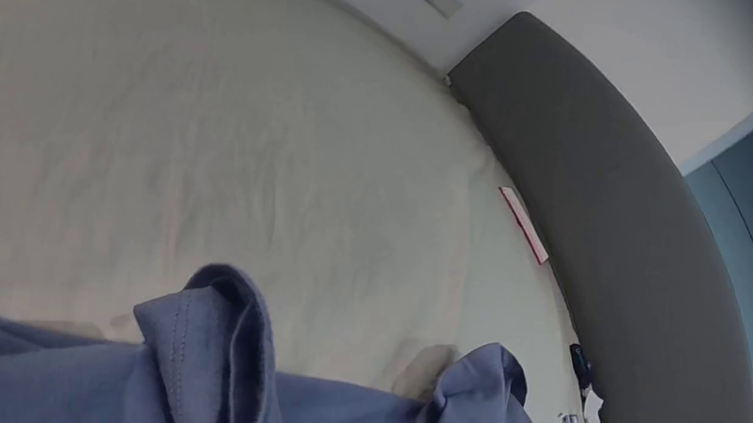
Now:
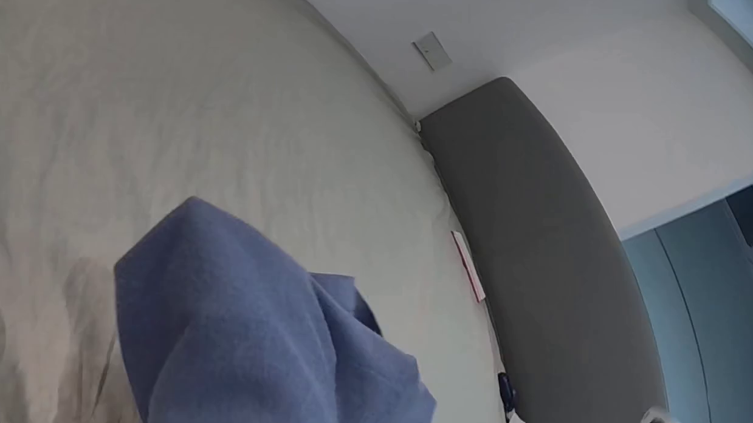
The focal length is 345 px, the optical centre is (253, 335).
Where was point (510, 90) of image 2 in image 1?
[534, 25]
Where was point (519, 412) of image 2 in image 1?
[597, 389]
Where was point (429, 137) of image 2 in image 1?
[461, 89]
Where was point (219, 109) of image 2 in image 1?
[138, 102]
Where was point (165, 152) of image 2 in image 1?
[54, 172]
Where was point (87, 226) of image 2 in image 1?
out of view
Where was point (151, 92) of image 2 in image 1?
[47, 110]
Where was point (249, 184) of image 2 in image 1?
[173, 179]
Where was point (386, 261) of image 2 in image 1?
[402, 235]
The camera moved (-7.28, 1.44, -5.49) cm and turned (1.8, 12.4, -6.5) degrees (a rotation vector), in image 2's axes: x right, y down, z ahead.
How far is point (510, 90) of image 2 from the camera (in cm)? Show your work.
In image 1: (534, 25)
Lens distortion: too large to triangulate
Depth by eye ≈ 87.5 cm
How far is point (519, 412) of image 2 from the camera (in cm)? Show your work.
In image 1: (597, 389)
Lens distortion: too large to triangulate
Depth by eye ≈ 78.4 cm
